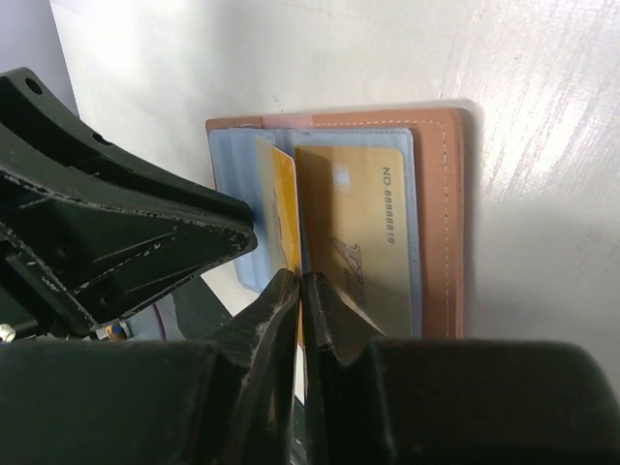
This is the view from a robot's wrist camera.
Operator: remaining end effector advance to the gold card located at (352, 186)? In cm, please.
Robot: 1.6 cm
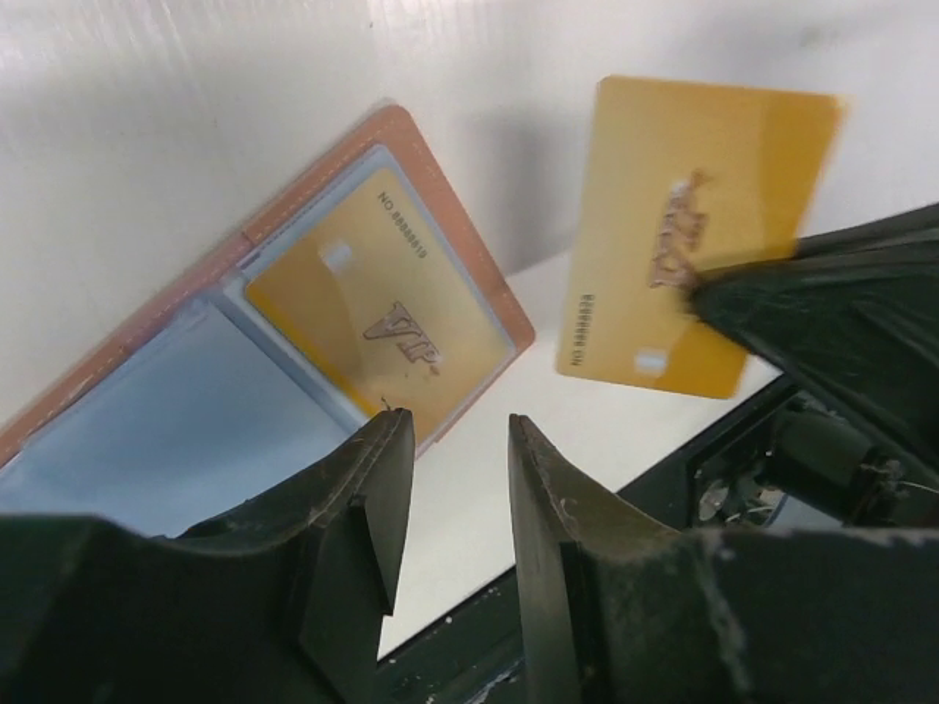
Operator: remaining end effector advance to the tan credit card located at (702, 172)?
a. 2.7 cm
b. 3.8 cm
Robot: b. 3.8 cm
